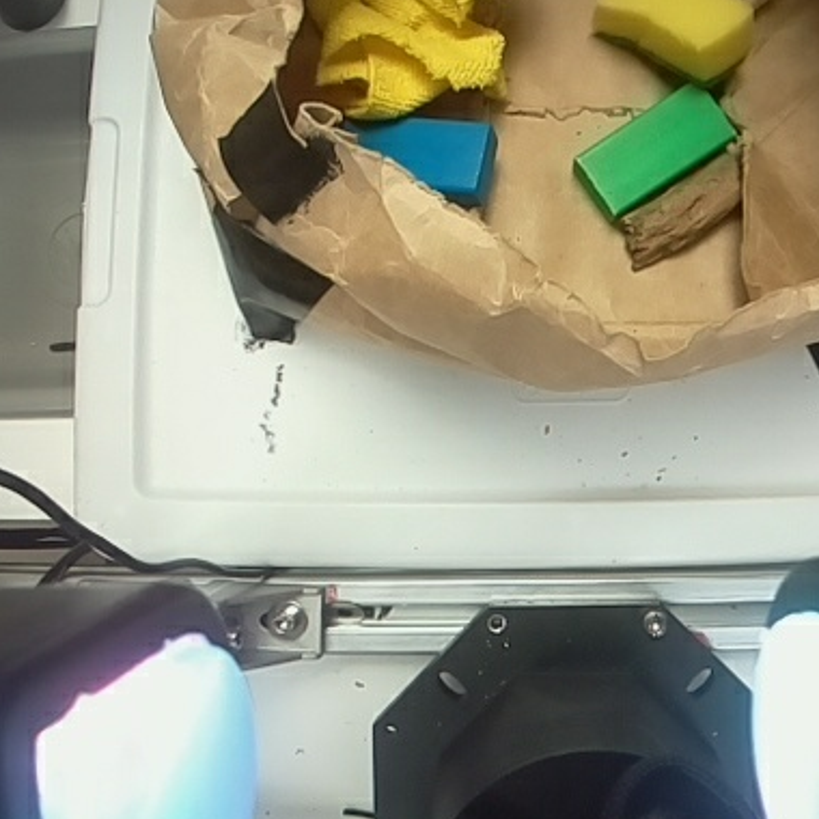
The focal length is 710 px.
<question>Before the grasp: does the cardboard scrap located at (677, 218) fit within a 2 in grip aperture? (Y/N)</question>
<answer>Y</answer>
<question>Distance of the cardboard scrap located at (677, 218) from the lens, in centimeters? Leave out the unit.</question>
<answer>28.4</answer>
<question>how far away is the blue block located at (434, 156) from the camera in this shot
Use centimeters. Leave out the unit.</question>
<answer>27.6</answer>
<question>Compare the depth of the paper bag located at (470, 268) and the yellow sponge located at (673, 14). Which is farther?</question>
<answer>yellow sponge</answer>
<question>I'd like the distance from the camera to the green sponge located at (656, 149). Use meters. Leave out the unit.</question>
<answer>0.287</answer>
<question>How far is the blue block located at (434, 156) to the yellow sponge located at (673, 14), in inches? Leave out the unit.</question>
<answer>4.2</answer>
